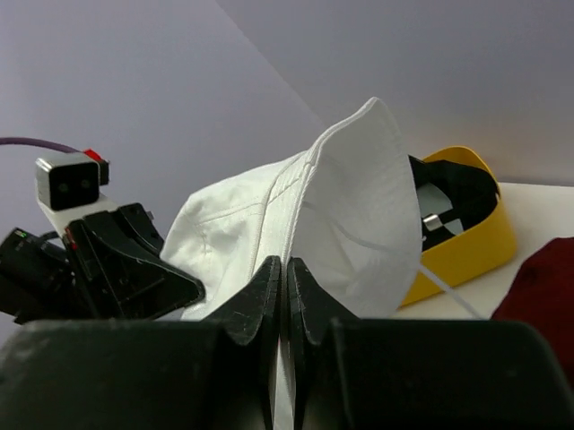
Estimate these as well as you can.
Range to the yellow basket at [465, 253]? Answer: Approx. 50.0 cm
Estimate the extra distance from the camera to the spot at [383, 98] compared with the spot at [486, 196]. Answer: Approx. 19.2 cm
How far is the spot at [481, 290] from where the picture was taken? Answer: Approx. 53.3 cm
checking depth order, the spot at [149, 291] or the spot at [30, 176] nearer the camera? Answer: The spot at [149, 291]
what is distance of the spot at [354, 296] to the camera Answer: Approx. 18.8 cm
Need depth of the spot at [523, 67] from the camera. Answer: Approx. 44.7 cm
